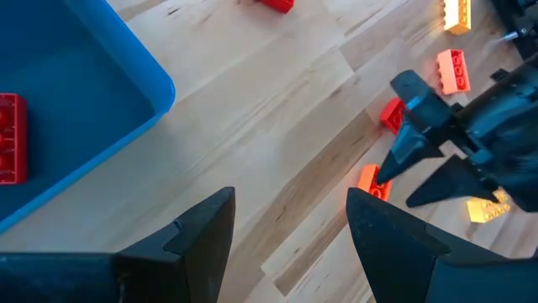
Were the wrist camera rolled upside down about its lens axis, would the orange block @ column 452, row 67 show up to the left or right of the red block @ column 13, row 172? -> Left
If you pan a magnifier downward starting at the photo's top edge, which of the red block @ column 13, row 172 or the orange block @ column 452, row 67 does it pass over first? -> The orange block
If the orange block @ column 452, row 67 were moved halfway toward the red block @ column 13, row 172, would it then be right of the red block @ column 13, row 172 in the camera's view? -> Yes
Would an on-camera flash light the orange block @ column 452, row 67 less strongly than the red block @ column 13, row 172? -> Yes
